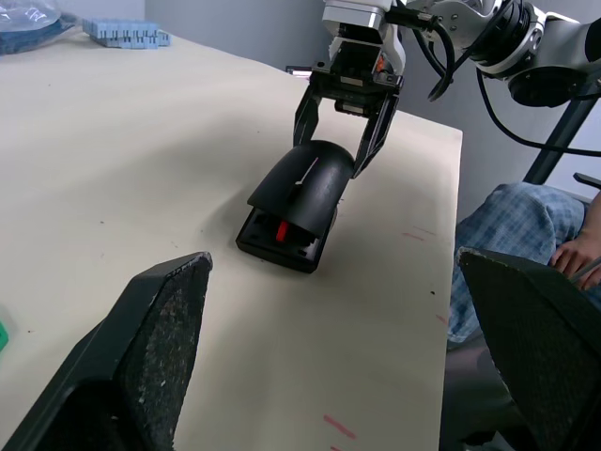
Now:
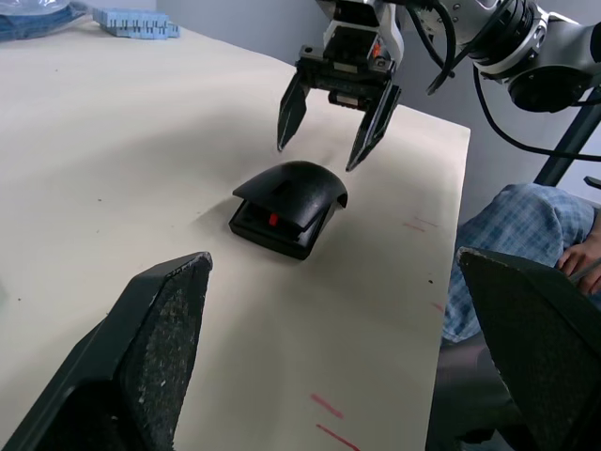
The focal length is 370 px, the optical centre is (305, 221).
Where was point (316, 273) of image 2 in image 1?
[323, 287]
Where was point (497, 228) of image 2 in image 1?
[491, 228]
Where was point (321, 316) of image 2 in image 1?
[331, 331]
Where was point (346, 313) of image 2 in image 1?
[354, 327]
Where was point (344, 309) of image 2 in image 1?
[352, 323]
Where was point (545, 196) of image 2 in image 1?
[536, 195]
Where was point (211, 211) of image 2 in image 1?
[215, 228]
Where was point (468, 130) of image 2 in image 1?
[460, 132]
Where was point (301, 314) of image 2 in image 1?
[311, 330]
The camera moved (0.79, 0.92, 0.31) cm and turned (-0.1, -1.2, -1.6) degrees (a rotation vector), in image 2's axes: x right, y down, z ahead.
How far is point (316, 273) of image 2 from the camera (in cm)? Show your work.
In image 1: (323, 287)
Lens distortion: small
Without the rotation = (323, 287) rotated by (0.1, 1.2, 1.6) degrees = (329, 287)
Parallax in y = 287 − 273 = 14 px
Pixels from centre = 287 − 221 = 66 px
Depth = (focal length × move down − pixels from centre × move ahead) / parallax = (370 × 0.92 − 66 × 0.31) / 14 = (340.4 − 20.46) / 14 = 319.94 / 14 = 22.9 cm
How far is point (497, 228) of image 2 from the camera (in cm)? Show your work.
In image 1: (491, 228)
Lens distortion: small
Without the rotation = (491, 228) rotated by (0.1, 1.2, 1.6) degrees = (501, 233)
Parallax in y = 233 − 228 = 5 px, too small to triangulate
Depth by eye ≈ 79.2 cm
